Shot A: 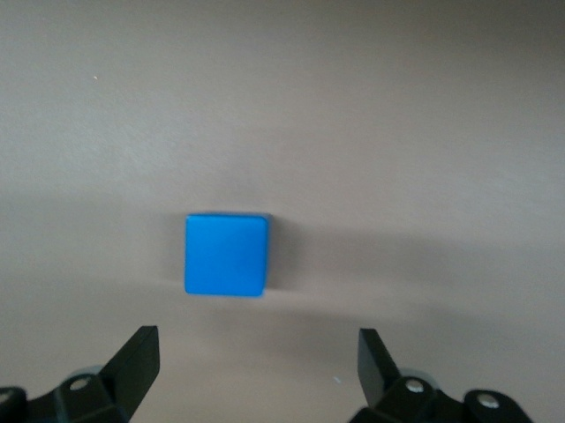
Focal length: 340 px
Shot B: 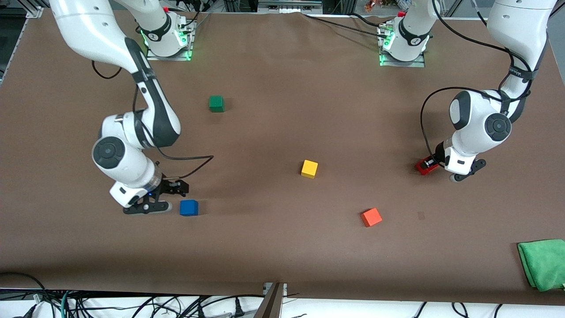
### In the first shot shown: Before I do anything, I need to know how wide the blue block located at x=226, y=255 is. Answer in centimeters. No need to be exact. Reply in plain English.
Somewhere near 5 cm.

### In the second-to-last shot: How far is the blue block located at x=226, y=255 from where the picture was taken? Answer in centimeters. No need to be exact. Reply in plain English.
The camera is 20 cm from the blue block located at x=226, y=255.

